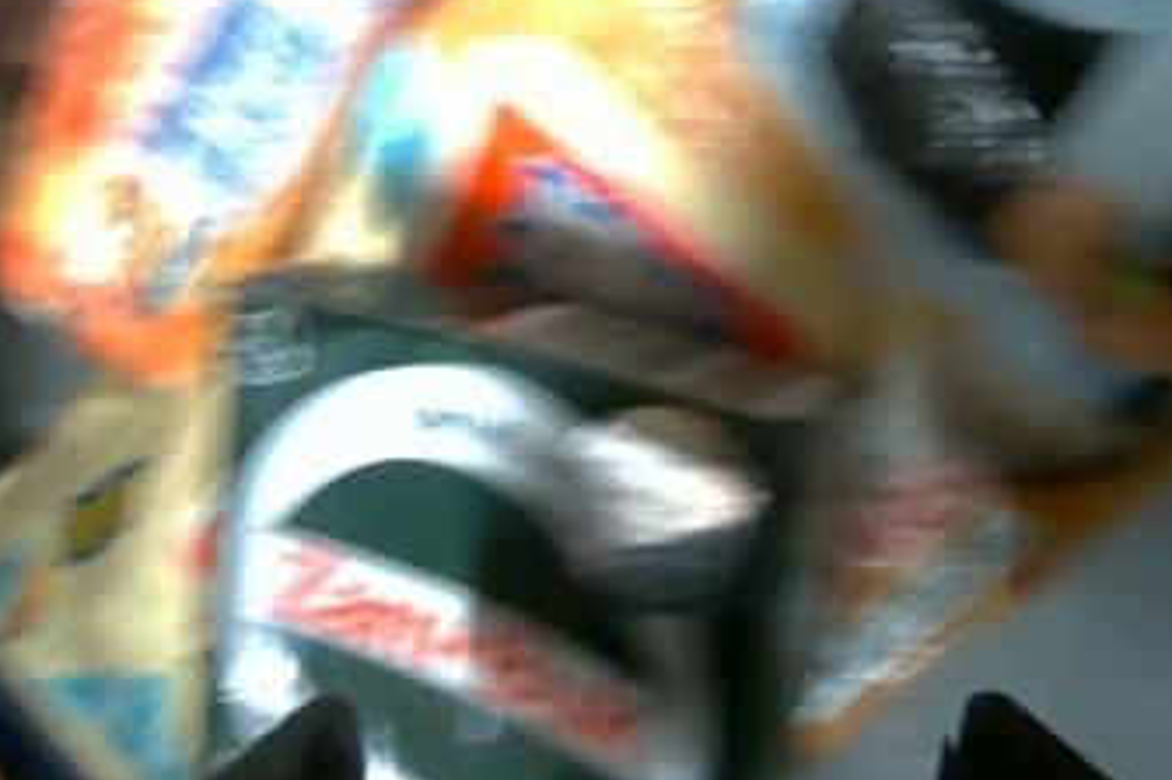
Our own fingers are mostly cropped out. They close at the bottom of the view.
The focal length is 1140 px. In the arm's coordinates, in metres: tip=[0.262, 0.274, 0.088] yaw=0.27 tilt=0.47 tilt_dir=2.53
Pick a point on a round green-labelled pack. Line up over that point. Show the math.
Round green-labelled pack: pixel (481, 652)
Spot straight below the gripper: (671, 710)
Error right in the picture ≈ -0.019 m
Error up in the picture ≈ 0.003 m
Picture right, in the arm's axes = (cos(yaw), sin(yaw)) = (cos(0.27), sin(0.27)) = (0.964, 0.267)
Picture up, in the arm's axes = (-sin(yaw), cos(yaw)) = (-0.267, 0.964)
Move = error right * picture right + error up * picture up = -0.019 * (0.964, 0.267) + 0.003 * (-0.267, 0.964) = (-0.019, -0.002) m
Goal = tip + move = (0.262, 0.274) + (-0.019, -0.002) = (0.243, 0.272) m
Distance to move = sqrt((-0.019)^2 + (-0.002)^2) = 0.019 m
Lined up already (within 0.02 m)? 0.019 < 0.02, so yes
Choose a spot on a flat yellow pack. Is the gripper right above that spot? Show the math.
Flat yellow pack: pixel (1163, 117)
Spot straight below the gripper: (671, 710)
Error right in the picture ≈ 0.041 m
Error up in the picture ≈ 0.054 m
Picture right, in the arm's axes = (cos(yaw), sin(yaw)) = (cos(0.27), sin(0.27)) = (0.964, 0.267)
Picture up, in the arm's axes = (-sin(yaw), cos(yaw)) = (-0.267, 0.964)
Move = error right * picture right + error up * picture up = 0.041 * (0.964, 0.267) + 0.054 * (-0.267, 0.964) = (0.025, 0.063) m
Goal = tip + move = (0.262, 0.274) + (0.025, 0.063) = (0.287, 0.337) m
Distance to move = sqrt(0.025^2 + 0.063^2) = 0.068 m
Lined up (within 0.02 m)? 0.068 >= 0.02, so no
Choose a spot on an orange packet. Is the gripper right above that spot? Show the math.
Orange packet: pixel (222, 47)
Spot straight below the gripper: (671, 710)
Error right in the picture ≈ -0.060 m
Error up in the picture ≈ 0.067 m
Picture right, in the arm's axes = (cos(yaw), sin(yaw)) = (cos(0.27), sin(0.27)) = (0.964, 0.267)
Picture up, in the arm's axes = (-sin(yaw), cos(yaw)) = (-0.267, 0.964)
Move = error right * picture right + error up * picture up = -0.060 * (0.964, 0.267) + 0.067 * (-0.267, 0.964) = (-0.076, 0.049) m
Goal = tip + move = (0.262, 0.274) + (-0.076, 0.049) = (0.186, 0.323) m
Distance to move = sqrt((-0.076)^2 + 0.049^2) = 0.090 m
Lined up (within 0.02 m)? 0.090 >= 0.02, so no
